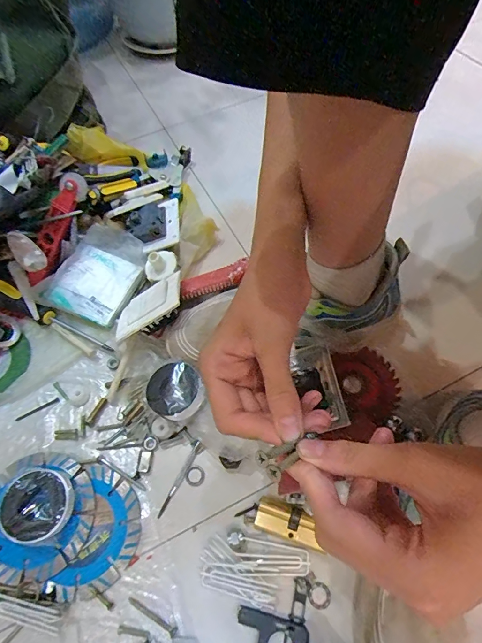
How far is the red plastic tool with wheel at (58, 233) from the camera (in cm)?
45.8
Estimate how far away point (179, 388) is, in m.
0.38
